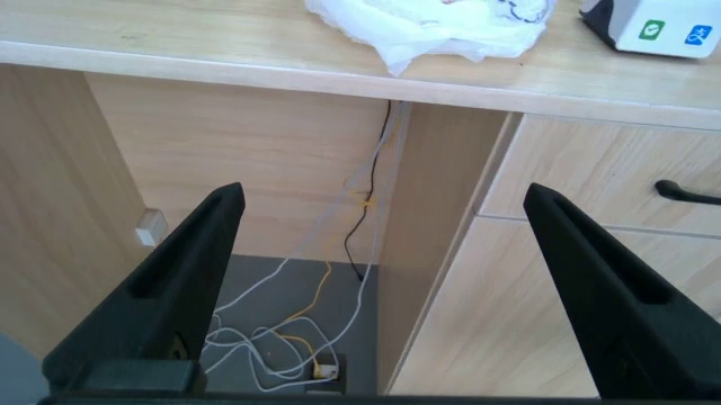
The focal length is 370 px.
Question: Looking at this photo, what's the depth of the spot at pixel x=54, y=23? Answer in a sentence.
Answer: The spot at pixel x=54, y=23 appears at a camera distance of 330 mm.

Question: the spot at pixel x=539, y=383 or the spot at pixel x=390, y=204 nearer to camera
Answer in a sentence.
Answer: Checking the spot at pixel x=539, y=383 against the spot at pixel x=390, y=204, the one with less depth is the spot at pixel x=539, y=383.

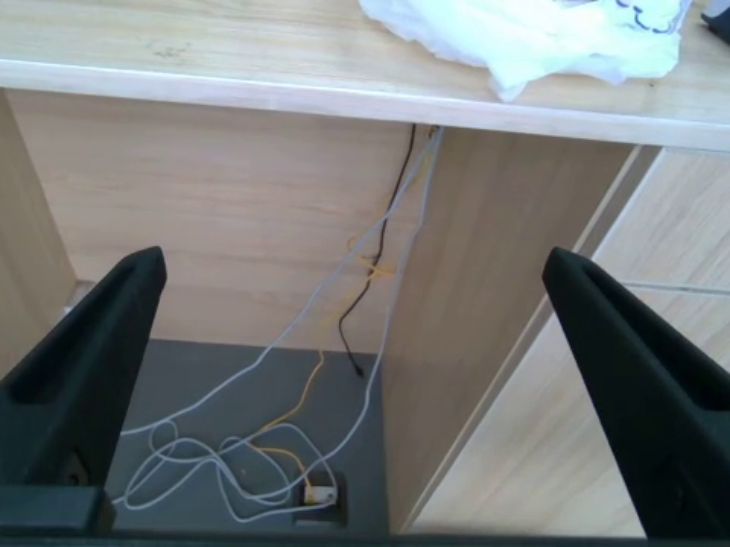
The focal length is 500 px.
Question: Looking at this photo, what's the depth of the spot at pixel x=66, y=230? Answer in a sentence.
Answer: The spot at pixel x=66, y=230 appears at a camera distance of 1028 mm.

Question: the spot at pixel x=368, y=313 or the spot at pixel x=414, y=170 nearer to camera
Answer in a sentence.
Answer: Checking the spot at pixel x=368, y=313 against the spot at pixel x=414, y=170, the one with less depth is the spot at pixel x=414, y=170.

